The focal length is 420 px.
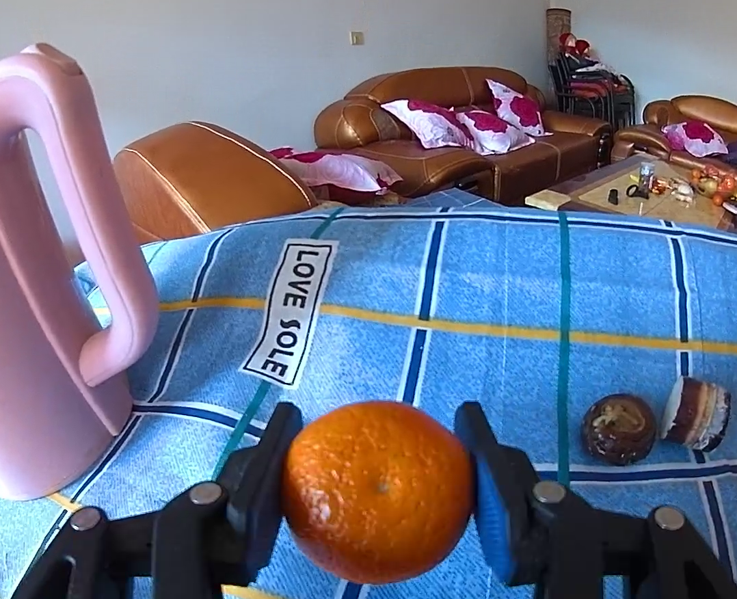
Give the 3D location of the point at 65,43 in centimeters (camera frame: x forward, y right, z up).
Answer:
(126.9, -140.1, 118.4)

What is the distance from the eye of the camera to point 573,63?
2.994 m

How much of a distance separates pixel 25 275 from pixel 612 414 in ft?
0.921

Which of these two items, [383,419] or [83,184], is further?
[83,184]

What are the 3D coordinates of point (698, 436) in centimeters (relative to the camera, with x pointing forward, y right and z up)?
(14.3, 15.4, -6.4)

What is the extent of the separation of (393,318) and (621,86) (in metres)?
4.026

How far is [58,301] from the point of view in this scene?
0.566ft

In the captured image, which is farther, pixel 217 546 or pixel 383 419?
pixel 383 419

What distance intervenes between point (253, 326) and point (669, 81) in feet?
14.047

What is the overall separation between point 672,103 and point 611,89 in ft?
1.911

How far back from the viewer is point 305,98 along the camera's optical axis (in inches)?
86.95

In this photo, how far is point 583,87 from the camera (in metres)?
2.978

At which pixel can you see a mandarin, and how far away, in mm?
[376, 491], 81 mm

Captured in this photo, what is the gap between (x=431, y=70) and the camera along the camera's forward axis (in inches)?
96.80

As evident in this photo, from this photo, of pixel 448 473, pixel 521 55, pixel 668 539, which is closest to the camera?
pixel 668 539

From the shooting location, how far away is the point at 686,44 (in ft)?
7.951

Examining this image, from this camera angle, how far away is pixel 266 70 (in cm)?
199.5

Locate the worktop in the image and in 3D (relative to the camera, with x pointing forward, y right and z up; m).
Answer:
(526, 284), at (0.225, 0.090, 0.009)

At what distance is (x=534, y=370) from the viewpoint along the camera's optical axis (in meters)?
0.206
